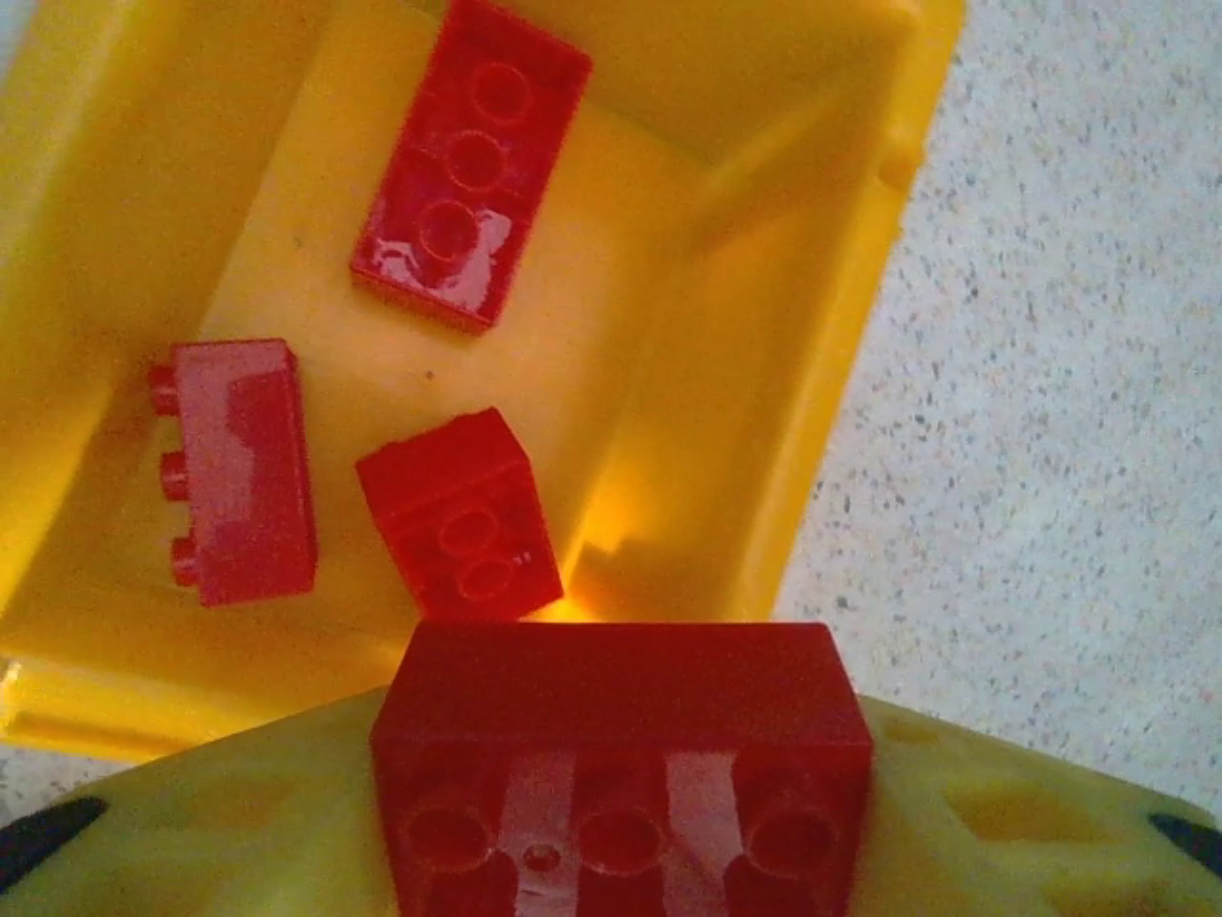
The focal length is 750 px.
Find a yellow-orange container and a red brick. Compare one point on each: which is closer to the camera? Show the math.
Yellow-orange container: pixel (850, 287), depth ≈ 12.3 cm
Red brick: pixel (621, 755), depth ≈ 6.9 cm
Comparison: 6.9 < 12.3
Answer: red brick
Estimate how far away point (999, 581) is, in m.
0.230
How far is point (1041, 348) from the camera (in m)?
0.232
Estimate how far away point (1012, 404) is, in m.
0.229
